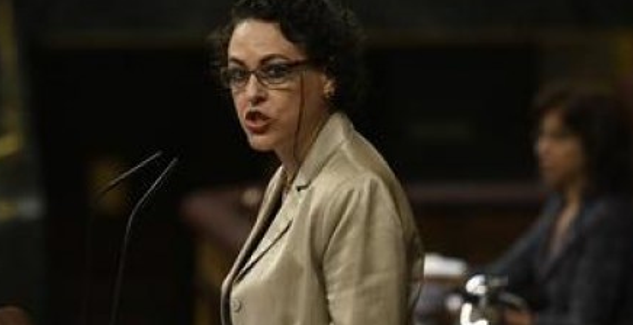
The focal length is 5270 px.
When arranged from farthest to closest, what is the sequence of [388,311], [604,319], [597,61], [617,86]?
[597,61] > [617,86] > [604,319] > [388,311]

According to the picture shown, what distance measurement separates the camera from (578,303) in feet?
37.9

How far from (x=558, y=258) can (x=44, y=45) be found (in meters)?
7.15

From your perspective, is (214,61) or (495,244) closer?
(214,61)

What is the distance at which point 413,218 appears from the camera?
21.0 feet

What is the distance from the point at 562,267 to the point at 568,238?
0.07 meters

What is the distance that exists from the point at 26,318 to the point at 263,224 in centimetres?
35

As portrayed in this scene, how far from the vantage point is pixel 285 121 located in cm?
640

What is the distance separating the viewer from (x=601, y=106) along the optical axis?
11.7 metres

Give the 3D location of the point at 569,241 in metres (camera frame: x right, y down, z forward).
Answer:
(0.56, 0.18, 11.72)

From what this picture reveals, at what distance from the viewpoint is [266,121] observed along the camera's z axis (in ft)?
21.0

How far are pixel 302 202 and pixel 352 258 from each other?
7.6 inches

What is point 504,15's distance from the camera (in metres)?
17.5

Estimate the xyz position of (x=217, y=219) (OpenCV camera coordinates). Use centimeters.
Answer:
(-27, 16, 1457)

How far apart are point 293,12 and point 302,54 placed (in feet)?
0.17

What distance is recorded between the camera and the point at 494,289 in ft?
35.8

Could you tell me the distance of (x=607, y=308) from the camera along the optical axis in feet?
37.9

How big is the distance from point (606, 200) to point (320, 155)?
5266 mm

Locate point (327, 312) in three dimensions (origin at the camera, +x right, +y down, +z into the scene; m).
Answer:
(0.01, 0.18, 6.34)

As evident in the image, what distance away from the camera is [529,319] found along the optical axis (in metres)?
11.2

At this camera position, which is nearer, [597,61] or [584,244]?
[584,244]

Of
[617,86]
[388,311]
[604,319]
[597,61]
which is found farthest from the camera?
[597,61]

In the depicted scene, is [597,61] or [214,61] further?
[597,61]
